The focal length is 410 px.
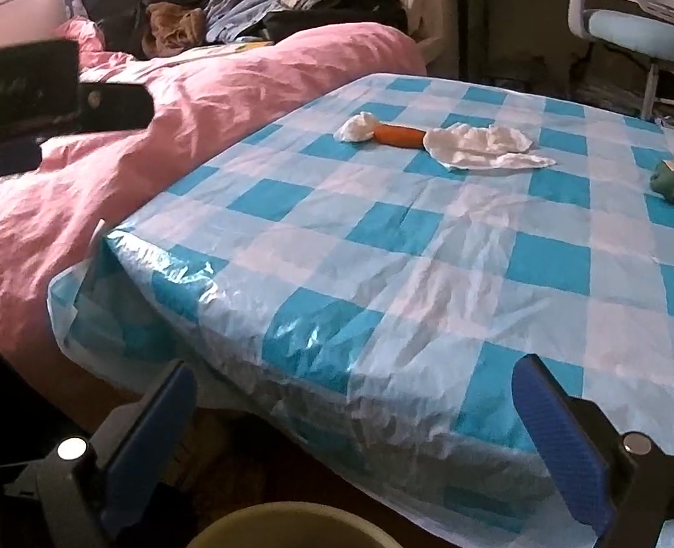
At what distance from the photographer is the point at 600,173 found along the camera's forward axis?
12.66 inches

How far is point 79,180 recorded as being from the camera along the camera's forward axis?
1.201ft

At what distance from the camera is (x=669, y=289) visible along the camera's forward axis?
202 millimetres

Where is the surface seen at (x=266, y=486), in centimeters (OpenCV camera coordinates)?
(-10.4, 30.7, 52.7)

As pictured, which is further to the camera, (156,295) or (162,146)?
(162,146)

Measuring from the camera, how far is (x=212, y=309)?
0.247 m

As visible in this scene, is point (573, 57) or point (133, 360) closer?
point (133, 360)

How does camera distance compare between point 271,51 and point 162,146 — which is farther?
point 271,51

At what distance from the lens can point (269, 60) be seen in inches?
22.07

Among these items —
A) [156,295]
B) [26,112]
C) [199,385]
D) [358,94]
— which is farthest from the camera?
[358,94]

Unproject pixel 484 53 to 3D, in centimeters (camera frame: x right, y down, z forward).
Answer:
(58.7, -88.4, 138.7)

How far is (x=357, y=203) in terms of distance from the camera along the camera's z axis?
31.8cm

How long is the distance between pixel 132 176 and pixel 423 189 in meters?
0.278

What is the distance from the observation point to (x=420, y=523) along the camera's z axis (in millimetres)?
267

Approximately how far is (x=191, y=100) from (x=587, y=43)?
1484mm

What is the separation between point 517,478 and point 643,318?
12.2cm

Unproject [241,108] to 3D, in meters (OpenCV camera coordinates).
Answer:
(-0.121, -0.205, 0.470)

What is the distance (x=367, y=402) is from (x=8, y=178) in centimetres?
52.2

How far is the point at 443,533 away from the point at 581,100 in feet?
4.758

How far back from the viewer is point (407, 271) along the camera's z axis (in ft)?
0.823

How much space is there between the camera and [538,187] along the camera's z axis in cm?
31.2

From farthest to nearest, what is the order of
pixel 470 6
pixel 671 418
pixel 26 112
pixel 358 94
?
1. pixel 470 6
2. pixel 358 94
3. pixel 671 418
4. pixel 26 112

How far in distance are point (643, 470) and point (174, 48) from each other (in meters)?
1.279
